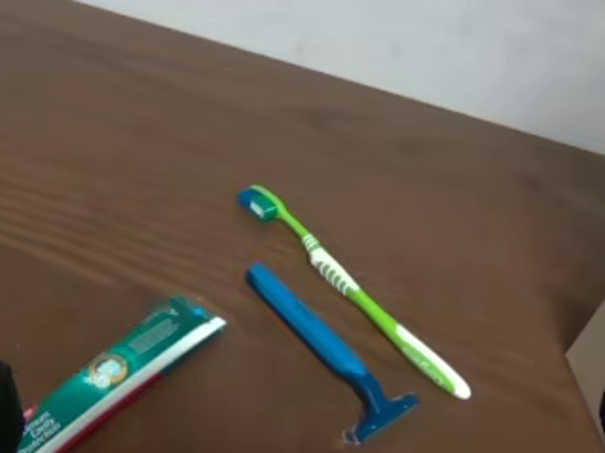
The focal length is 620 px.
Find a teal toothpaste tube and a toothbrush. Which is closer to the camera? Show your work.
Teal toothpaste tube: pixel (181, 326), depth ≈ 29.7 cm
Toothbrush: pixel (256, 198), depth ≈ 40.2 cm
Comparison: 29.7 < 40.2
Closer: teal toothpaste tube
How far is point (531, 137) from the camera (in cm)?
61.7
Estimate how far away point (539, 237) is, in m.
0.465
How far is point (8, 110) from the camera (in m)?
0.436
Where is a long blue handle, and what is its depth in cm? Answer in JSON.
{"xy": [336, 355], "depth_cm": 30.0}
